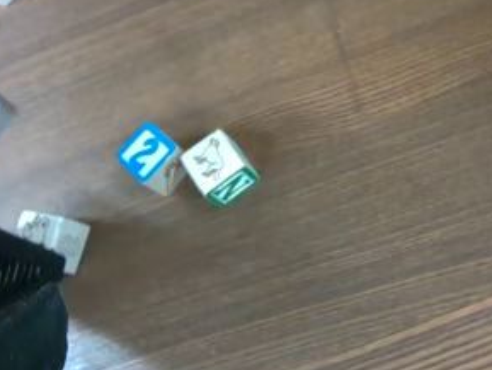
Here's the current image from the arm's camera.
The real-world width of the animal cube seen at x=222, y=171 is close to 1.2 inches.
